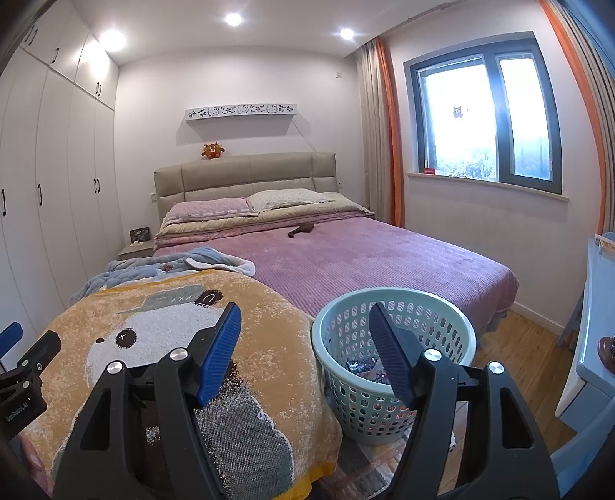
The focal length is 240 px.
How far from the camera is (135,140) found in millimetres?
1758

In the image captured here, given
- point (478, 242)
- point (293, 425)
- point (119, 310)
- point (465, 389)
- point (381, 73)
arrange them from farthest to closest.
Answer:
point (381, 73) > point (478, 242) > point (119, 310) > point (293, 425) > point (465, 389)

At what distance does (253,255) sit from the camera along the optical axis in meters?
1.21

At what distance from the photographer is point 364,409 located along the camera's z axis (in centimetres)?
27.8

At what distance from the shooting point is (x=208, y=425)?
0.579 ft

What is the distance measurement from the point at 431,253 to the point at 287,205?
1.17 metres

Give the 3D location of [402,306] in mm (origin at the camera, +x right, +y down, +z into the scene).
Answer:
(192, 112, 444)

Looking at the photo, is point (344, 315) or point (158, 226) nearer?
point (344, 315)

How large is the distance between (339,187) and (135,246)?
2.32m

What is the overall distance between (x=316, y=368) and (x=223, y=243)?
1315 millimetres

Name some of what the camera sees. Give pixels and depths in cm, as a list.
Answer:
- orange panda blanket (161, 338): 29.9 cm
- bed (376, 261): 103.3 cm
- plush toy (213, 150): 204.8 cm
- blue quilt (161, 265): 70.9 cm

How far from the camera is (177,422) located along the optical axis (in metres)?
0.04

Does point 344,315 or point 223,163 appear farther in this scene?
point 223,163

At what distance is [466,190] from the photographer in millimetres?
1572

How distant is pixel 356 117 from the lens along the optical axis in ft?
8.40

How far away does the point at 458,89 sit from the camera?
1420 mm

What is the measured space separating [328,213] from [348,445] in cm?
172.2

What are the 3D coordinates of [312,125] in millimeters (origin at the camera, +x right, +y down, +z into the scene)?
(55, -1410, 2419)
